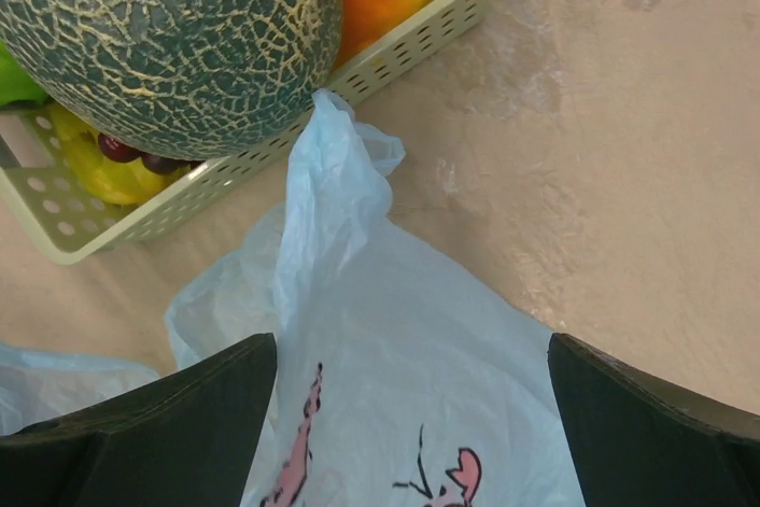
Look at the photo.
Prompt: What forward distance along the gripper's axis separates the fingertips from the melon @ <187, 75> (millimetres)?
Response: 55 mm.

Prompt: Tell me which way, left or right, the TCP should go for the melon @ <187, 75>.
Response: Left.

